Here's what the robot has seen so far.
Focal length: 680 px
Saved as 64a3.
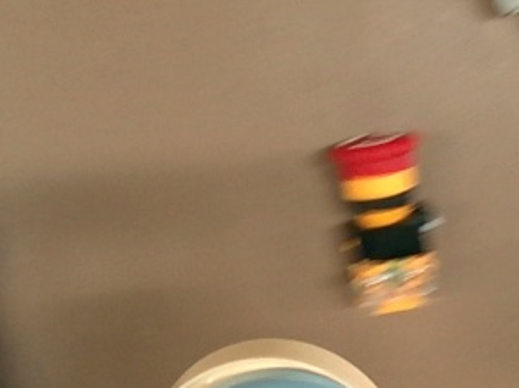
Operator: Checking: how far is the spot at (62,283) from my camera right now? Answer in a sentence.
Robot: Measured from the camera, the spot at (62,283) is 32.9cm away.
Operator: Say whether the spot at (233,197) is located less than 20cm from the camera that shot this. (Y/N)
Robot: N
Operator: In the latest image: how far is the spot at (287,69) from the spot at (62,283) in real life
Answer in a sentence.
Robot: Going straight from the spot at (62,283) to the spot at (287,69) covers 14.6cm.
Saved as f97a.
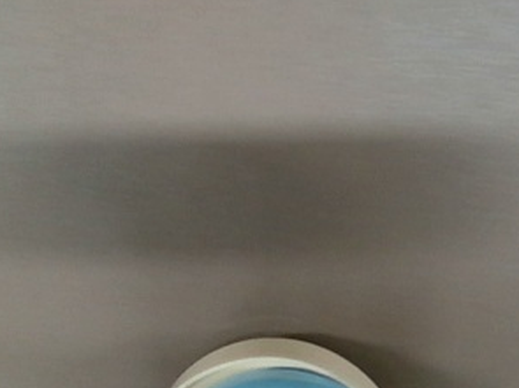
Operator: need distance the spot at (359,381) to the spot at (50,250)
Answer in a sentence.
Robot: In the real scene, the spot at (359,381) and the spot at (50,250) are separated by 8.4cm, point to point.
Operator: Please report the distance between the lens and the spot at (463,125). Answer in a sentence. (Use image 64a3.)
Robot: The depth at the spot at (463,125) is 31.3cm.
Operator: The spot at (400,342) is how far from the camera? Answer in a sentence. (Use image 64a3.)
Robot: Looking through the camera, the spot at (400,342) is about 32.6cm away.
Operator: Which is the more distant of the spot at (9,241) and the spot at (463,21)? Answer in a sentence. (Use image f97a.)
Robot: Seen from the camera, of the spot at (9,241) and the spot at (463,21) the further one is the spot at (9,241).
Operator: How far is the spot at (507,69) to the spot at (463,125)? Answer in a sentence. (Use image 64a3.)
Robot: The actual distance between the spot at (507,69) and the spot at (463,125) is close to 3.3cm.
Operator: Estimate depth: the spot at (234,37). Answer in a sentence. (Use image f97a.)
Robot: Looking through the camera, the spot at (234,37) is about 16.0cm away.
